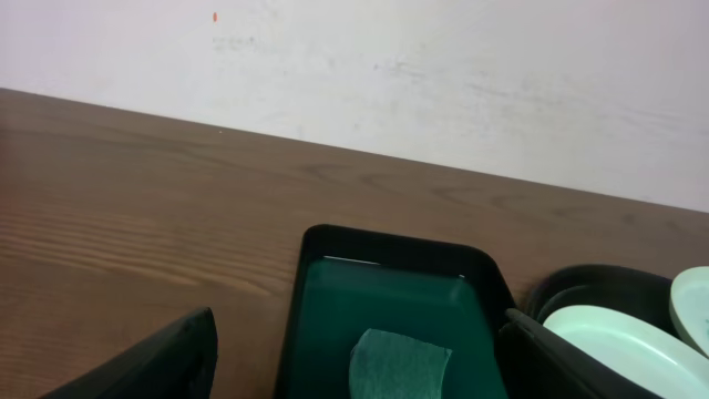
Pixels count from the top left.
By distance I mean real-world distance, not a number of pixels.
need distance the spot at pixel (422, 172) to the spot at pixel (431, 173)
1.5cm
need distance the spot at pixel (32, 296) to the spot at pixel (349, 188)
33.9cm
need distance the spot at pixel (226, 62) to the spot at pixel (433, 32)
31.0cm
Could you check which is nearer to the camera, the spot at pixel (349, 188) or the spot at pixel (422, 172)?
The spot at pixel (349, 188)
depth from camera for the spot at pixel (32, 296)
26.7cm
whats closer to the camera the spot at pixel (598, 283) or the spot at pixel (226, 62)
The spot at pixel (598, 283)
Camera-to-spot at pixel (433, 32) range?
52.0cm
